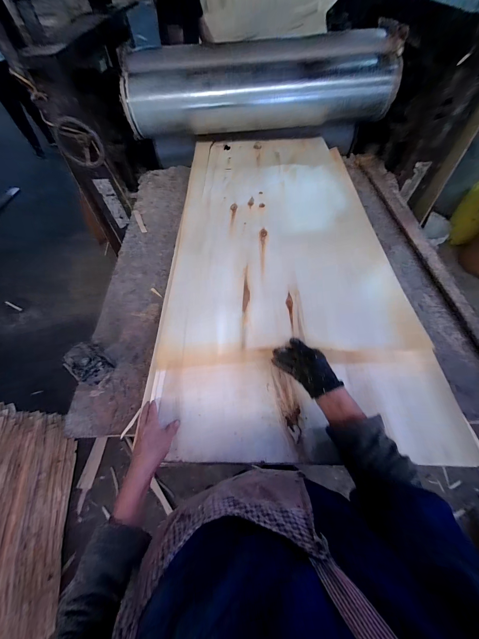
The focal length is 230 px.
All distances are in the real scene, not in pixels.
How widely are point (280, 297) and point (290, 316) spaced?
65 millimetres

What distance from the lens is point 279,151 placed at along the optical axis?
1.020 metres

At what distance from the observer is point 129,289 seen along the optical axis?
30.72 inches

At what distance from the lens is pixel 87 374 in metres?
0.582

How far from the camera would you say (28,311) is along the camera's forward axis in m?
1.826

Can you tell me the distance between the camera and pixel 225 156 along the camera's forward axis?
1.042 metres

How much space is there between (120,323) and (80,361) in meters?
0.164

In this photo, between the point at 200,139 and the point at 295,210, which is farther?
the point at 200,139

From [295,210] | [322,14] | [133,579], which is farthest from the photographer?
[322,14]

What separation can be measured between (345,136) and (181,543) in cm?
144.0

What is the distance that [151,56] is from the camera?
895mm

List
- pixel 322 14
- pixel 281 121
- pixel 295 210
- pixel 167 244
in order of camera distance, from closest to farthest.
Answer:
pixel 295 210, pixel 167 244, pixel 281 121, pixel 322 14

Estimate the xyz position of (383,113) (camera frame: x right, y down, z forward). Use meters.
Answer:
(0.584, -0.833, 0.918)

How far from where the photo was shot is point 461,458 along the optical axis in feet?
1.364

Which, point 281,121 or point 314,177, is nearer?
point 314,177

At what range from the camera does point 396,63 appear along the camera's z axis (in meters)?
0.839

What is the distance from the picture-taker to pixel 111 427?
57.7 cm

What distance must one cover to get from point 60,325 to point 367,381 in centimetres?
231.2

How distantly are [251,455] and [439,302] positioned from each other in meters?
0.713

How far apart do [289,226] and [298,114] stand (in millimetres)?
624

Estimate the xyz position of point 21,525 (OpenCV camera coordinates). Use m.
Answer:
(-0.802, 0.757, 0.835)

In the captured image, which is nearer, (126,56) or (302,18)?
(126,56)

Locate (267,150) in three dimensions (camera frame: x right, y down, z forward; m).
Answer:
(0.130, -0.784, 1.050)
